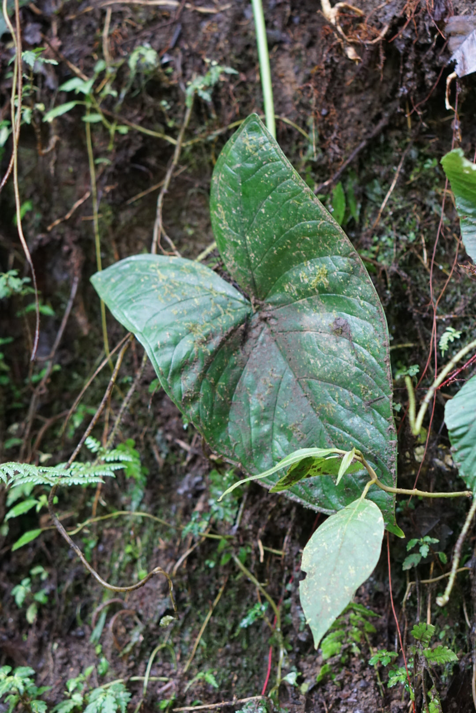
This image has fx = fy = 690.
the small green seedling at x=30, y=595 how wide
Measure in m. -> 0.026m
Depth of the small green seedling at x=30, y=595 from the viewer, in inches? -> 19.9in
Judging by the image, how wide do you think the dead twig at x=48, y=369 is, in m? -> 0.005m
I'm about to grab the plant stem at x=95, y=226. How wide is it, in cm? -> 0.3cm
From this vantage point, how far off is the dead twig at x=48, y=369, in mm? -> 551mm
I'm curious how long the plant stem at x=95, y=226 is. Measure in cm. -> 19.8cm
